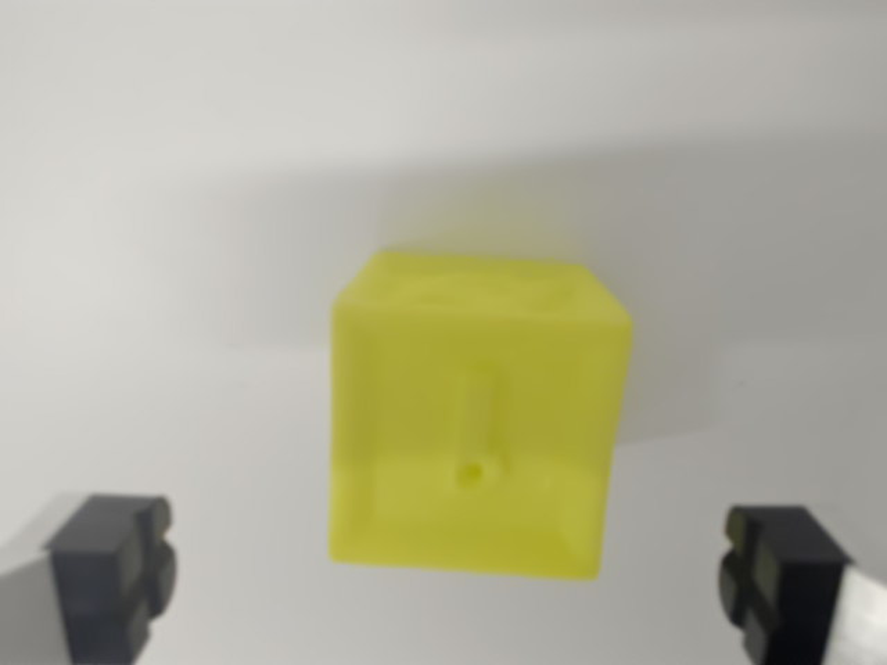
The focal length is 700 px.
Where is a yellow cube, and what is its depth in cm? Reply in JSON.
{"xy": [478, 367], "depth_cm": 13.4}
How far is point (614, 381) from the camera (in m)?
0.136
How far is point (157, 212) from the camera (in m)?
0.175
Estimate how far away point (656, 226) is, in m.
0.176
